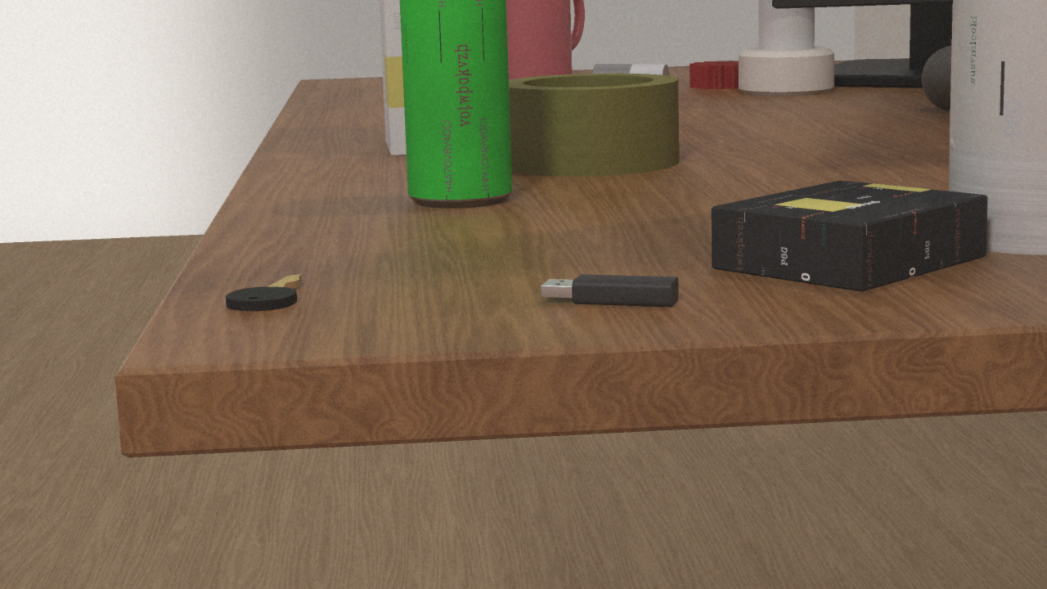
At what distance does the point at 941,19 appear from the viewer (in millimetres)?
1407

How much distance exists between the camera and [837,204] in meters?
0.664

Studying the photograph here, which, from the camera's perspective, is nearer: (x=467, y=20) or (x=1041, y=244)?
(x=1041, y=244)

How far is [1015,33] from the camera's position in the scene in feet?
2.194

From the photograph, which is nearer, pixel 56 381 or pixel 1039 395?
pixel 1039 395

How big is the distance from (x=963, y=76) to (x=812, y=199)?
0.084 m

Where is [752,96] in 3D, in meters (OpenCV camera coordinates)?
(0.182, -0.157, 1.344)

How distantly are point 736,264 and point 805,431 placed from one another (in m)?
2.615

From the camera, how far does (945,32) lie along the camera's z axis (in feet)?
4.619

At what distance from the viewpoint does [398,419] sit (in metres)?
0.553

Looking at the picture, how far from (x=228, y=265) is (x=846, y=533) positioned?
2.104 m

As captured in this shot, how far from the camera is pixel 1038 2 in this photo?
26.07 inches

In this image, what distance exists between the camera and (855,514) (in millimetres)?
2767

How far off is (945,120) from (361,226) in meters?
0.511

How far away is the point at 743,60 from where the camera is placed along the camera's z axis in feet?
4.446

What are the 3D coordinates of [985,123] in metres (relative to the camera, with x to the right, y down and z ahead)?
(0.187, -0.069, 0.685)

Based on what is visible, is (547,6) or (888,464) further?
(888,464)
